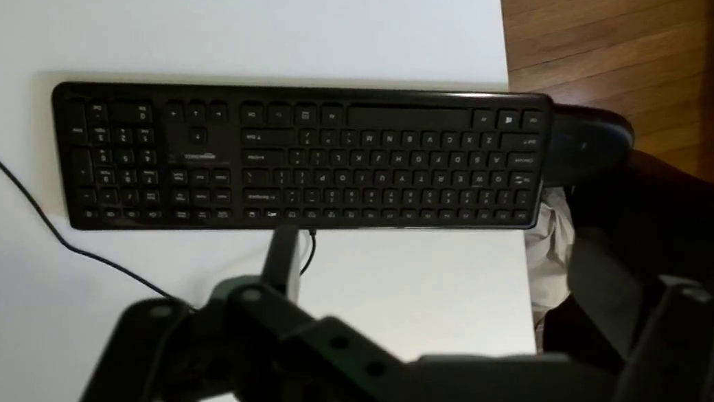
**Question:** Let me know the depth of the keyboard at (306,156).
**Answer:** Approx. 465 millimetres

**Question:** Let me know the depth of the point at (251,297).
**Answer:** Approx. 113 millimetres

**Question:** Let me know the depth of the point at (454,142).
**Answer:** Approx. 475 millimetres

**Question:** Let me know the depth of the point at (228,176).
**Answer:** Approx. 460 millimetres

**Question:** Let me know the depth of the point at (179,293).
**Answer:** Approx. 527 millimetres

**Question:** Let me know the depth of the point at (458,250).
**Answer:** Approx. 543 millimetres

